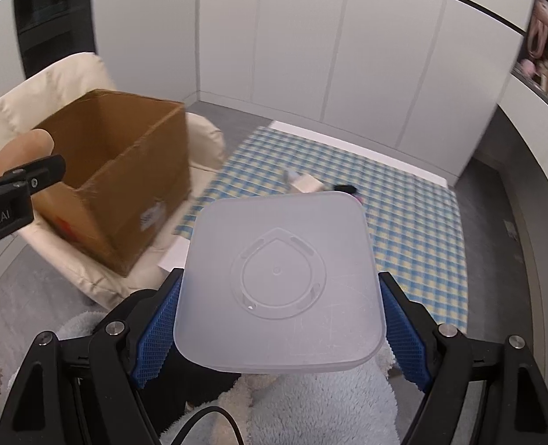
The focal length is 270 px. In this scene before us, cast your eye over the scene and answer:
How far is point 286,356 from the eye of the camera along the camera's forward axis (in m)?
0.090

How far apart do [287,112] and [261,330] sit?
5.350 feet

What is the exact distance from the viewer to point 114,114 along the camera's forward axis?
0.533 m

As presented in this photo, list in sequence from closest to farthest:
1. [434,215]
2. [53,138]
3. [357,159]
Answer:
[53,138] < [434,215] < [357,159]

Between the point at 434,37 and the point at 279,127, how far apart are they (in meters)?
0.956

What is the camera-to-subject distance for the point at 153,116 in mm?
503

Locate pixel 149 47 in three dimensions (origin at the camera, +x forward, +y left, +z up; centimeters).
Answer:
(111.2, 67.7, 91.8)

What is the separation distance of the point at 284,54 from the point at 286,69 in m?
0.091

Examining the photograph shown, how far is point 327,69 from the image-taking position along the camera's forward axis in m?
1.261

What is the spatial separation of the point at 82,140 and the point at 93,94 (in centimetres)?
11.7

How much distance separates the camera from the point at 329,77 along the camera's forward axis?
50.78 inches

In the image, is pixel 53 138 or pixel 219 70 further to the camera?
pixel 219 70

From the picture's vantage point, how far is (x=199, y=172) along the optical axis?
0.665 metres

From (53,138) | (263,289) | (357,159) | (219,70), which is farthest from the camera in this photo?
(219,70)

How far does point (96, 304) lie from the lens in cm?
79.4

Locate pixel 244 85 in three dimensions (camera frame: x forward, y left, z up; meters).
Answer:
(1.540, 0.189, 0.857)

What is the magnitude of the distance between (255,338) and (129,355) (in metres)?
0.046

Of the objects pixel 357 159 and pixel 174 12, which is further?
pixel 174 12

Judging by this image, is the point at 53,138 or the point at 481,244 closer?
the point at 53,138

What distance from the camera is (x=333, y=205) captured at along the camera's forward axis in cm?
12.3

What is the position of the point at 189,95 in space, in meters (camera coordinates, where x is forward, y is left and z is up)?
(1.639, 0.581, 0.857)

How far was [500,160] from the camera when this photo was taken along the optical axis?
5.166 ft

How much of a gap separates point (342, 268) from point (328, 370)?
0.041 meters
